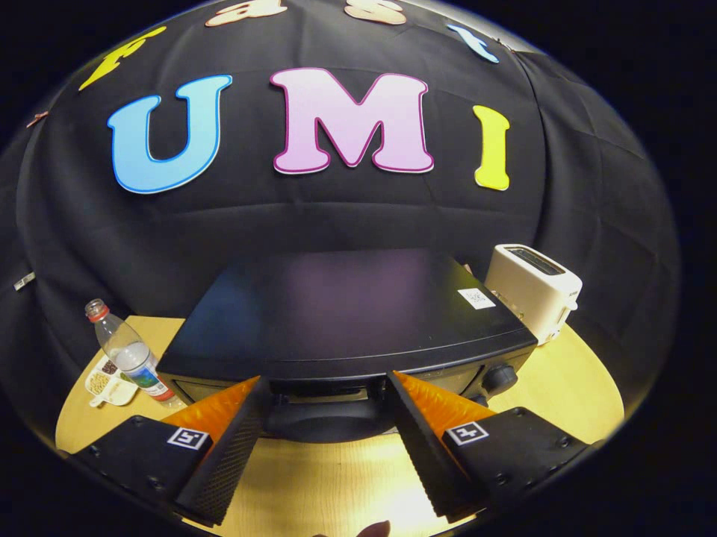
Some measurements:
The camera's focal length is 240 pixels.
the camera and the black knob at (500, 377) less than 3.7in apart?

no

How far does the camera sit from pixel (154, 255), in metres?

0.43m

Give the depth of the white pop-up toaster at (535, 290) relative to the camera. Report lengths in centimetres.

36cm

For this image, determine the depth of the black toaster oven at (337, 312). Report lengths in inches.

8in

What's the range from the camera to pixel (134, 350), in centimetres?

19cm

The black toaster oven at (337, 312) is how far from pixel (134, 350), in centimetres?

26cm

